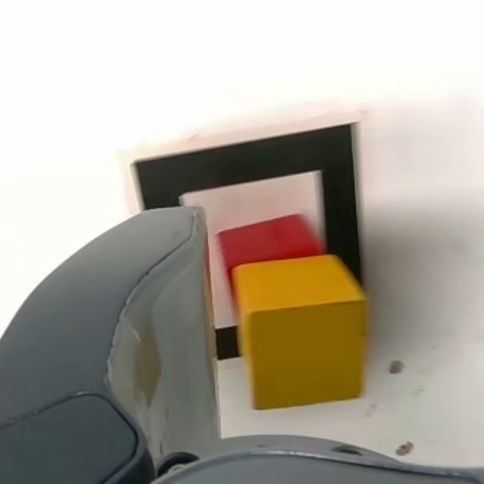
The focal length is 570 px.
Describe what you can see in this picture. A grey gripper is close to a yellow cube and a red cube on a white surface marked with a black square outline.
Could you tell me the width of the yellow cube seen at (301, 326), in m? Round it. 0.04 m
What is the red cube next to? The red cube is next to the yellow cube.
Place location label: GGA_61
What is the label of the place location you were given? GGA_61
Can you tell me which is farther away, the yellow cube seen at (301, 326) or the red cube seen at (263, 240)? the red cube
